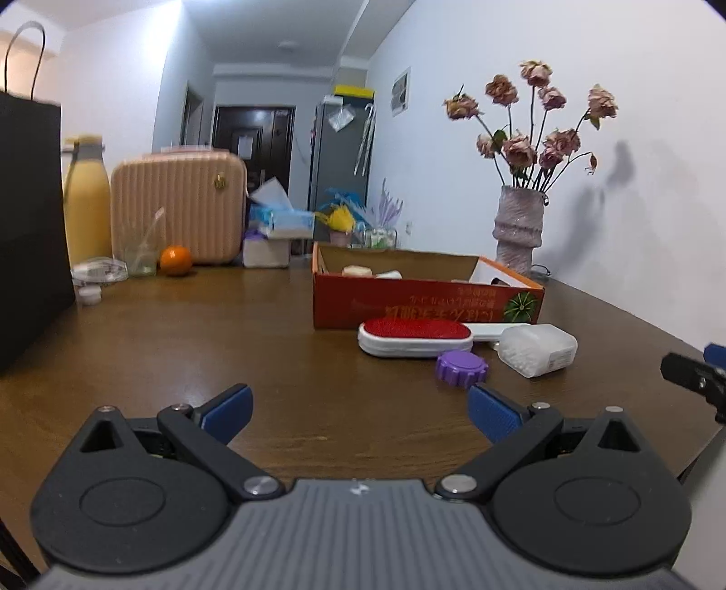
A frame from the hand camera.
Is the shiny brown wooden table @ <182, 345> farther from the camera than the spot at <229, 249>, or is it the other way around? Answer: the spot at <229, 249>
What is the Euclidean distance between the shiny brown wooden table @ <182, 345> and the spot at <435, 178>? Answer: around 173.0 centimetres
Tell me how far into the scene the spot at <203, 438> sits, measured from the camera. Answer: around 7.4 centimetres
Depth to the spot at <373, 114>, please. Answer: around 295.3 centimetres
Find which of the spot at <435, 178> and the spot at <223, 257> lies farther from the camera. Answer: the spot at <435, 178>
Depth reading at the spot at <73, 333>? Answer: around 31.4 centimetres
